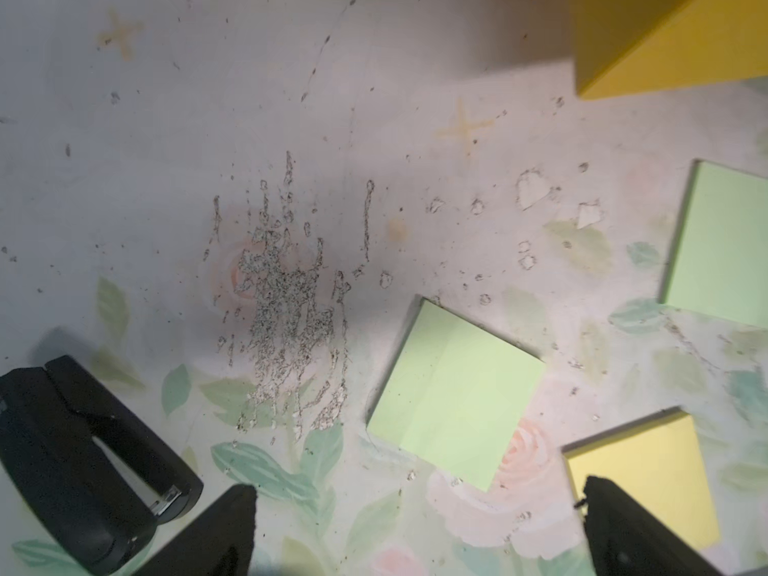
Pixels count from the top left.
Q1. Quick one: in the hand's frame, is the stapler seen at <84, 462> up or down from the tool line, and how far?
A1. down 5.5 centimetres

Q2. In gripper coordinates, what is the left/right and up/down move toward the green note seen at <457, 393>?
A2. right 2.1 centimetres, then down 4.9 centimetres

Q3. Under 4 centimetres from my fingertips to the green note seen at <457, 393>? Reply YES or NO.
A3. NO

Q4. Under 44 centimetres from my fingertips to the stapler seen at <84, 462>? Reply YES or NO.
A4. YES

